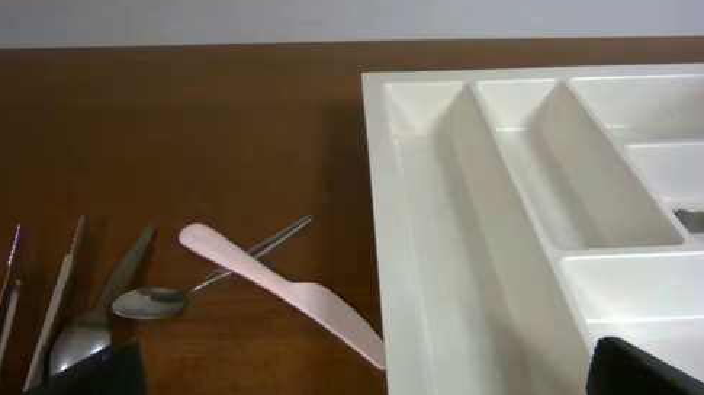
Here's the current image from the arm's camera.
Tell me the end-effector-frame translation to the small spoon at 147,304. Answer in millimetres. Left by 132mm, down by 107mm, forward by 151mm
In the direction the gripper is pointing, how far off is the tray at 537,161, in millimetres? 303mm
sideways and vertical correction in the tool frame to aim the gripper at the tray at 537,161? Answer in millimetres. Right by 142mm, down by 76mm
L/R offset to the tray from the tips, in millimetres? Right by 142mm
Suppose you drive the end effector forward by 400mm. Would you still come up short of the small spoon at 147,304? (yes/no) No
